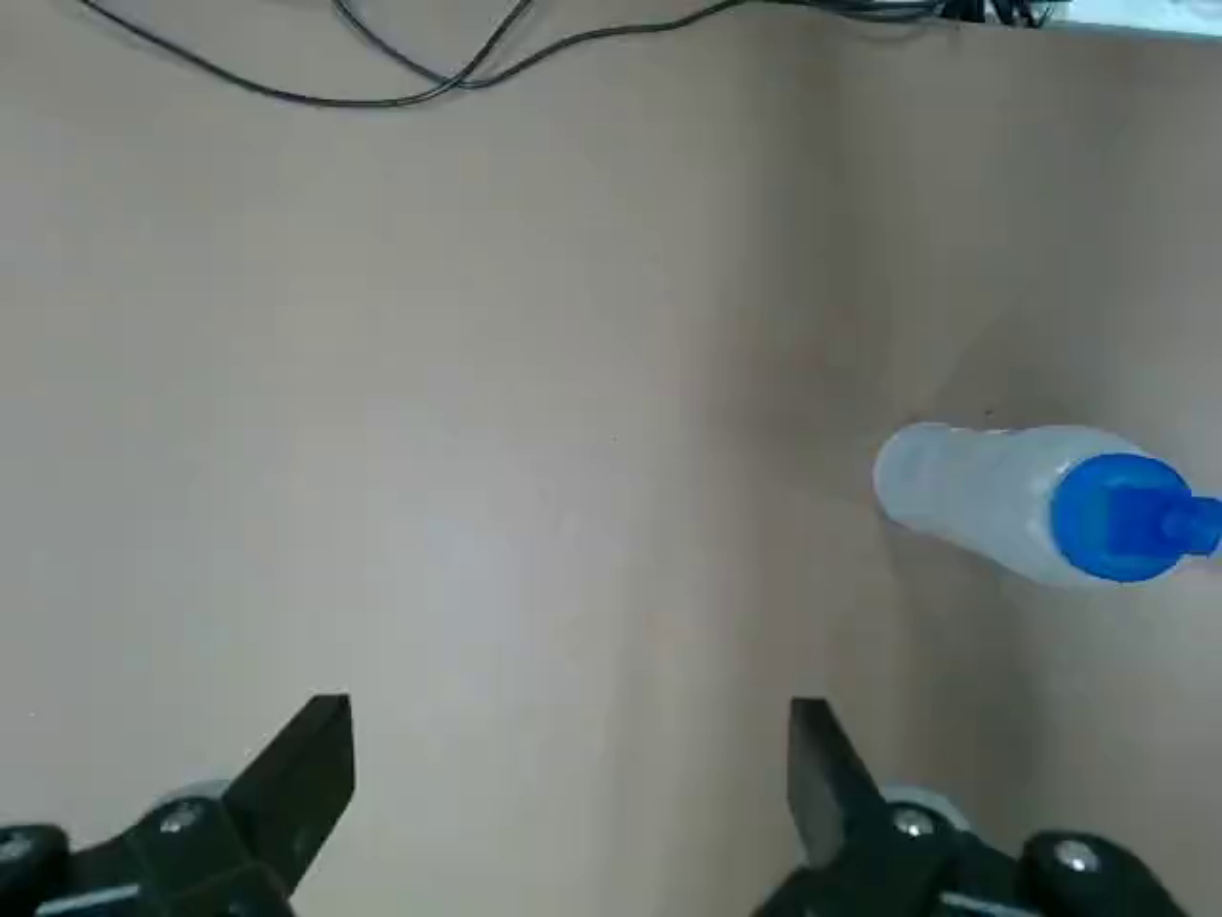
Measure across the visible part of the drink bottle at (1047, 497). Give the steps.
True size: about 8.6 cm
Edge pixels: (1045, 583), (1049, 426)
Size in the image = sqrt((1049 - 1045)^2 + (583 - 426)^2) = 157 px
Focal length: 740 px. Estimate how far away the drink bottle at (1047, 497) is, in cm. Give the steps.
Distance from the camera = focal length * true size / size in the image = 740 * 8.6 / 157 = 40.5 cm
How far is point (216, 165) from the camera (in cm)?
58.3
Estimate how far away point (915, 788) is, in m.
0.61
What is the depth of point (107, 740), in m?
0.61
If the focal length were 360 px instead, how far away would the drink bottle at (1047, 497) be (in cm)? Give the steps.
Distance from the camera = focal length * true size / size in the image = 360 * 8.6 / 157 = 19.7 cm
